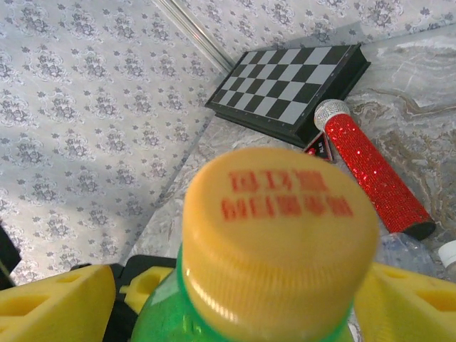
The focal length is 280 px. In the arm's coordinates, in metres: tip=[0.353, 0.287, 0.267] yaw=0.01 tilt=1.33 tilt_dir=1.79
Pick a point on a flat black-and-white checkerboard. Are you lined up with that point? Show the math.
Flat black-and-white checkerboard: pixel (292, 92)
Where the gripper would land, going straight down: below the image
Error right in the image ≈ -0.008 m
Error up in the image ≈ 0.401 m
Image right, in the arm's axes = (cos(yaw), sin(yaw)) = (cos(0.01), sin(0.01)) = (1.000, 0.010)
Image up, in the arm's axes = (-sin(yaw), cos(yaw)) = (-0.010, 1.000)
Move = error right · image right + error up · image up = -0.008 · (1.000, 0.010) + 0.401 · (-0.010, 1.000) = (-0.012, 0.401) m
Target = tip + move = (0.353, 0.287) + (-0.012, 0.401) = (0.341, 0.688) m
Distance to move = √((-0.012)² + 0.401²) = 0.401 m
Lined up (within 0.02 m)? 0.401 ≥ 0.02, so no
